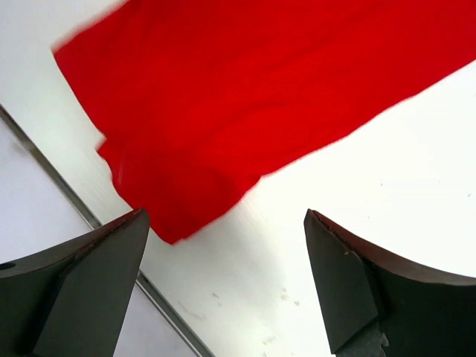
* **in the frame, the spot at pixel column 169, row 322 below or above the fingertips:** below
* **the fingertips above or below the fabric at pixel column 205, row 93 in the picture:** below
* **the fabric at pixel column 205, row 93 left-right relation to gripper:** left
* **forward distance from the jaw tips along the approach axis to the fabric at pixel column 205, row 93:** 6 in
